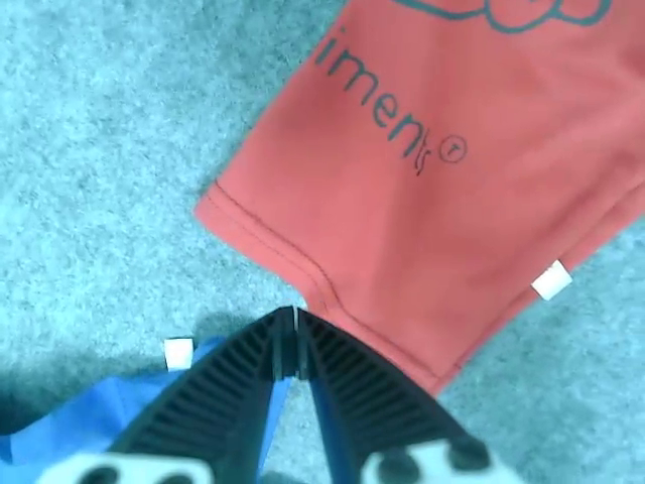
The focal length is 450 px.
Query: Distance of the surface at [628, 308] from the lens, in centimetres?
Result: about 19.8cm
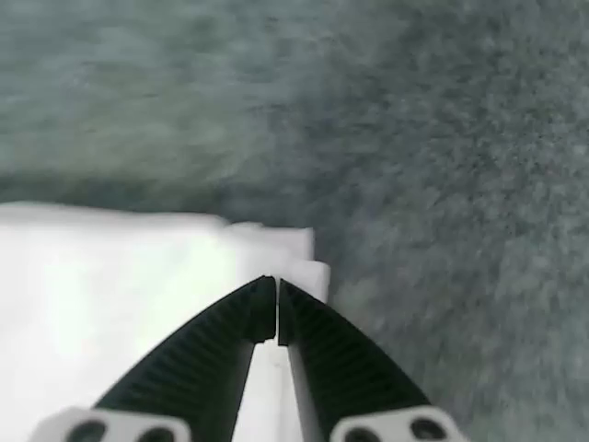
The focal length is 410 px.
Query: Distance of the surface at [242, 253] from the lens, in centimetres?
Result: about 14.8cm
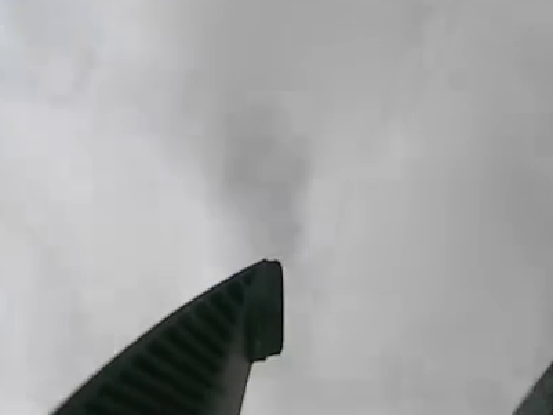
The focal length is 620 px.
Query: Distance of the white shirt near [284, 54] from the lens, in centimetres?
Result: about 13.2cm
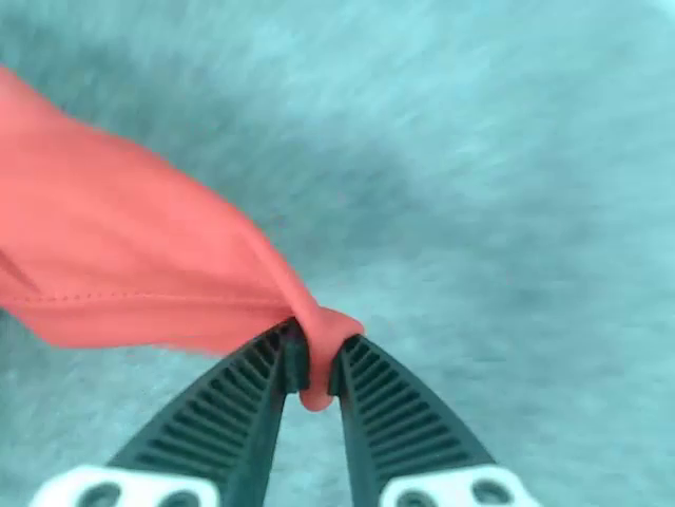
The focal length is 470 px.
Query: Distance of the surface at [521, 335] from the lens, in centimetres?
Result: about 28.7cm
